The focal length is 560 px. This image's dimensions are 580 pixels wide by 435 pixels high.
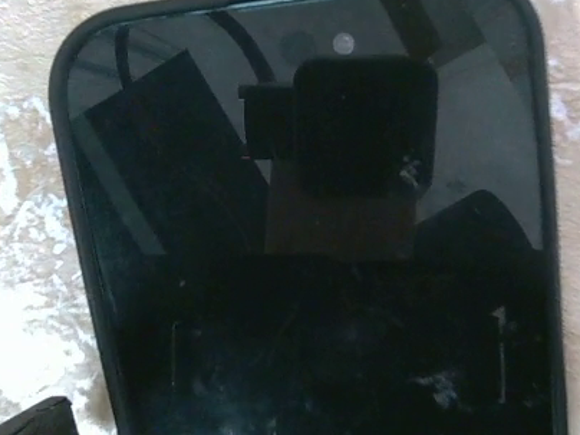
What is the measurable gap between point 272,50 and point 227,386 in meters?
0.058

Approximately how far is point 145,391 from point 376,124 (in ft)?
0.202

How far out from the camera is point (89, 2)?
9.6 centimetres

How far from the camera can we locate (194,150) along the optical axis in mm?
94

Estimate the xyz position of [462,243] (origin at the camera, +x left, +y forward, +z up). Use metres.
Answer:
(-0.029, 0.092, -0.004)

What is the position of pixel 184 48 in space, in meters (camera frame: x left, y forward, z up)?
(0.017, 0.093, 0.028)

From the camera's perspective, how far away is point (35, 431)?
8.5 cm

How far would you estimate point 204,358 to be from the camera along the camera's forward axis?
9.9cm

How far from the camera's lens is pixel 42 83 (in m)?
0.098

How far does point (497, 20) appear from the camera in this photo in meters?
0.088

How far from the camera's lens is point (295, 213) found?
0.308 ft

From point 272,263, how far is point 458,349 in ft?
0.116

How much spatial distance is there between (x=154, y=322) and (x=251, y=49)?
0.049 m

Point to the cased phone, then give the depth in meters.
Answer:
(315,317), 0.096 meters

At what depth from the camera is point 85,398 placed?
106 millimetres
